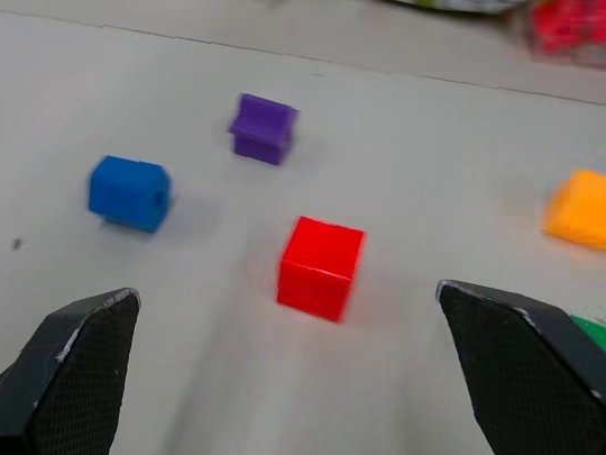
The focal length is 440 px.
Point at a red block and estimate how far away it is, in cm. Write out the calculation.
Location: (320, 267)
Edge pixels: (306, 312), (329, 223)
Apparent size = √((329 − 306)² + (312 − 223)²) = 92 px
Physical size ≈ 3.8 cm
Distance from the camera = focal length × physical size ÷ apparent size = 440 × 3.8 ÷ 92 = 18.2 cm
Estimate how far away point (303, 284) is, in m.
0.17
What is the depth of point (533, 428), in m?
0.07
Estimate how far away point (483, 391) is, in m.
0.09
